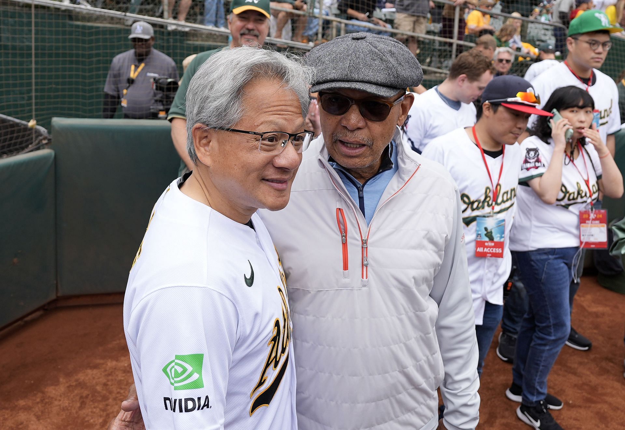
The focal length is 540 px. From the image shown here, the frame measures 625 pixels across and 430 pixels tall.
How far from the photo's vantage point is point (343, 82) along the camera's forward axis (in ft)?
5.27

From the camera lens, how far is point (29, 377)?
388cm

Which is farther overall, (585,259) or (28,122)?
(585,259)

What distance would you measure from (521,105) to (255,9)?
1.95 m

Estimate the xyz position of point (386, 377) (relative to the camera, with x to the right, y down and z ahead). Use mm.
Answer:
(242, 528, 1738)

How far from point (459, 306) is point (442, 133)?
2478mm

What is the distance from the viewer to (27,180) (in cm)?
439

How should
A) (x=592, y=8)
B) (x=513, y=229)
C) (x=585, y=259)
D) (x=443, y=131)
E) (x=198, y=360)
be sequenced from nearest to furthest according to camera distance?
(x=198, y=360), (x=513, y=229), (x=443, y=131), (x=585, y=259), (x=592, y=8)

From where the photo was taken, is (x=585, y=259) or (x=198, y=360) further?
(x=585, y=259)

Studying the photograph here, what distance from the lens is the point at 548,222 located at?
3.37 metres

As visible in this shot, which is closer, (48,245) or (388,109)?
(388,109)

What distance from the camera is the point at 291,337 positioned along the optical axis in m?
1.54

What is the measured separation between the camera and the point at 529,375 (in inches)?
138

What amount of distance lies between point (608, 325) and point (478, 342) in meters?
2.56

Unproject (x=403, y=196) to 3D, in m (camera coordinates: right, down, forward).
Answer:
(0.31, -0.06, 1.82)

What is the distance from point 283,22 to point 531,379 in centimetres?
556

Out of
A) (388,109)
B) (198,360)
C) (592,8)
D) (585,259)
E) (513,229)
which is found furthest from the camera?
(592,8)

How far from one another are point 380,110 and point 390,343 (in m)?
0.75

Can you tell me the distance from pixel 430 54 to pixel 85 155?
19.4 ft

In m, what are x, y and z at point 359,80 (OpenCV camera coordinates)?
(0.14, -0.40, 1.60)

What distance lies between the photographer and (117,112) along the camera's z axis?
5895 mm

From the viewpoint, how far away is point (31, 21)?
6.40 m

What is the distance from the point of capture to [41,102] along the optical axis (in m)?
6.21
